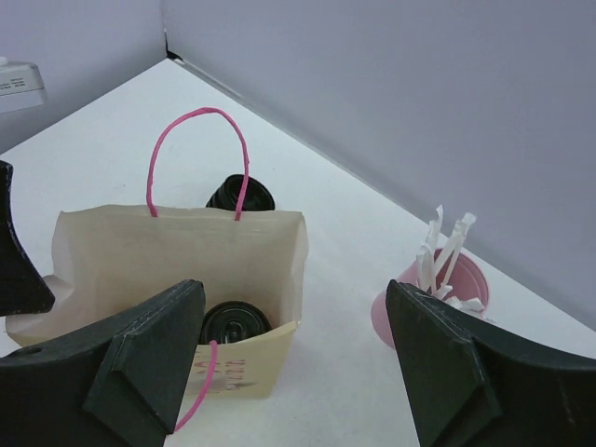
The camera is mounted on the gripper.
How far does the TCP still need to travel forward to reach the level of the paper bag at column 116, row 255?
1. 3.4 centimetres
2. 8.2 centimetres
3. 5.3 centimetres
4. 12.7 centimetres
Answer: 4
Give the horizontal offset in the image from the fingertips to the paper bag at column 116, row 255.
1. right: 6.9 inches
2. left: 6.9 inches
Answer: 2
